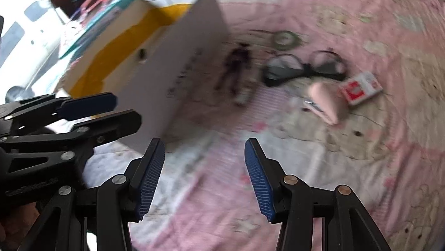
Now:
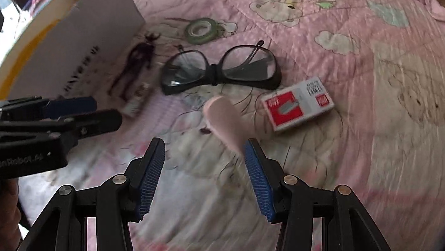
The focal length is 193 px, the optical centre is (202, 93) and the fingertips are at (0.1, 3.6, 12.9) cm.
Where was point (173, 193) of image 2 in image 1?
[289, 155]
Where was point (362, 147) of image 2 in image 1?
[401, 116]
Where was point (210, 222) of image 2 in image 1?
[318, 172]
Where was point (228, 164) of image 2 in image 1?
[325, 130]
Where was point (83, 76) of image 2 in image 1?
[190, 72]
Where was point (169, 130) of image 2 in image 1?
[279, 111]
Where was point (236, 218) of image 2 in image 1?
[335, 166]
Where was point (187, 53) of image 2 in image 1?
[281, 56]
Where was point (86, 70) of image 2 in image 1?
[193, 68]
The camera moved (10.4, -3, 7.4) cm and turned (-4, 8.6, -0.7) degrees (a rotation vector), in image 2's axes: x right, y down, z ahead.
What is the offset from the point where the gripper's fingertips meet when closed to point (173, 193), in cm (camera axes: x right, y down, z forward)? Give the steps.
In image 1: (289, 155)
Lens distortion: too large to triangulate
Estimated depth ≈ 16.4 cm
Right of the camera ≈ -2.8 cm
Down from the camera ≈ 9.5 cm
Offset = (right, down, depth) − fingertips = (-2.8, 9.5, 16.4) − (0.1, 3.6, 12.9) = (-2.9, 5.9, 3.5) cm
If I closed now, would that point be between the fingertips? no
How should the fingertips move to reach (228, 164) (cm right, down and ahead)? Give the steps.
In image 1: (325, 130)
Lens distortion: too large to triangulate
Estimated depth ≈ 16.2 cm
Right of the camera ≈ 2.3 cm
Down from the camera ≈ 6.3 cm
Offset = (right, down, depth) − fingertips = (2.3, 6.3, 16.2) − (0.1, 3.6, 12.9) = (2.2, 2.7, 3.3) cm
If I closed now, would that point be between the fingertips? no
